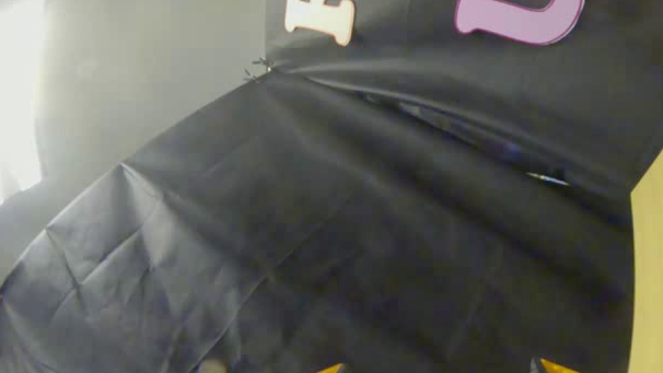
- Is the surface at [506, 22] in excess of 34 cm from the lens? Write 1 for yes and 0 for no.
= 1
- Determine whether the surface at [350, 112] is positioned farther from the camera than the surface at [487, 34]. Write 1 for yes and 0 for no.
= 1
- the surface at [534, 174] vs the surface at [398, 291], which is further away
= surface at [534, 174]
- Give me the direct distance from the surface at [487, 34] to the surface at [350, 112]. [centimetres]
= 48.4
- Checking: how far is the surface at [188, 100] from my camera right now (centimetres)?
= 142.6
